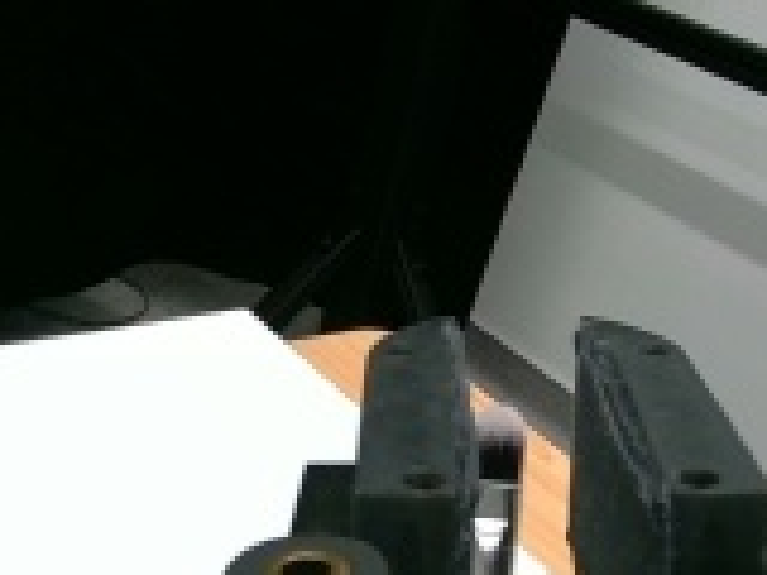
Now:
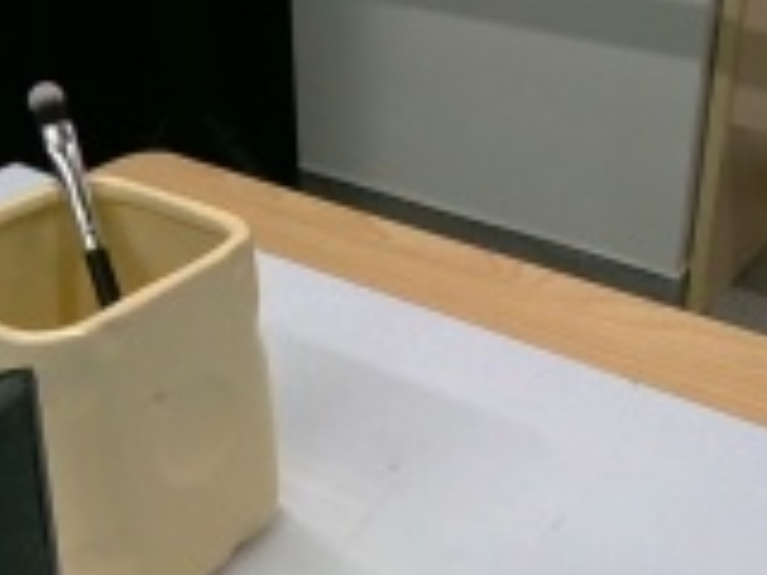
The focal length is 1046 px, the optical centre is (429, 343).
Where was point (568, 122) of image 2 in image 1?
out of view
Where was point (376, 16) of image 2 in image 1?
[601, 196]
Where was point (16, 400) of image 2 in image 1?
on the gripper
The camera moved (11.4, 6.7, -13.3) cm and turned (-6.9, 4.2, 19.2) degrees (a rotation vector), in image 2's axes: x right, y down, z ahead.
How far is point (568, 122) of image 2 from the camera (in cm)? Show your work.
Same point in image 1: out of view, so can't triangulate
Depth ≈ 158.8 cm
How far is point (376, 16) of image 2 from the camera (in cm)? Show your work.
Same point in image 1: (601, 196)
Lens distortion: small
Corrected for the turn = (601, 196) rotated by (6.9, -4.2, -19.2) degrees = (448, 31)
Parallax in x = 448 - 376 = 72 px
Pixels from centre = 448 - 429 = 19 px
Depth = (focal length * move right - pixels from centre * move ahead) / parallax = (1046 * 11.4 - 19 * (-13.3)) / 72 = (11924.4 - (-252.7)) / 72 = 12177.1 / 72 = 169.1 cm
